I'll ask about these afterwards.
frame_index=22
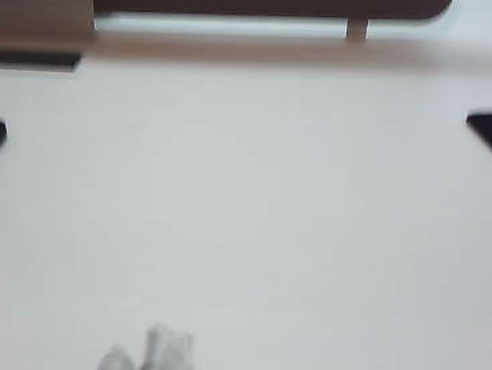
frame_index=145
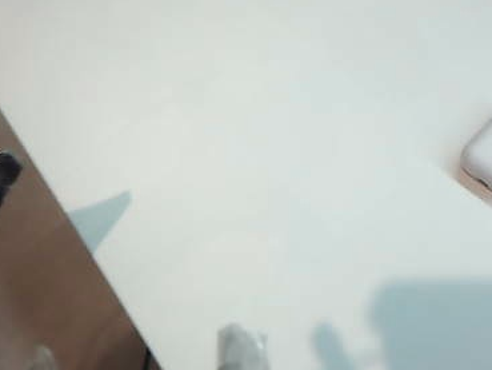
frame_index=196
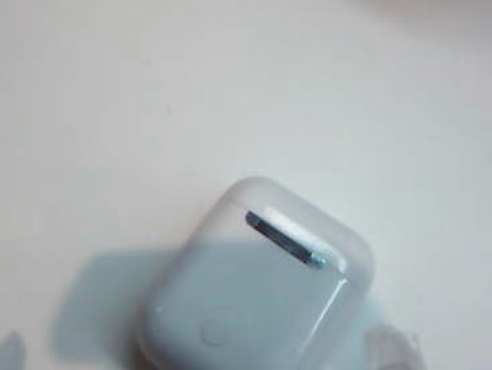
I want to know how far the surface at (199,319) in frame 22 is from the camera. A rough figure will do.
Around 14 inches.
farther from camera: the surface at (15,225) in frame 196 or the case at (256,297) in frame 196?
The surface at (15,225) in frame 196.
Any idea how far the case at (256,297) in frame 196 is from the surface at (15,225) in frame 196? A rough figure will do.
Around 3 inches.
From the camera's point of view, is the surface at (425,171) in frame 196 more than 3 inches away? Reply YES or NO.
YES.
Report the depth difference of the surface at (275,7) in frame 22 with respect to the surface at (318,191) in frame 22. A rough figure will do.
Around 10 inches.
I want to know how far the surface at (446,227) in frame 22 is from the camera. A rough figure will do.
Around 17 inches.
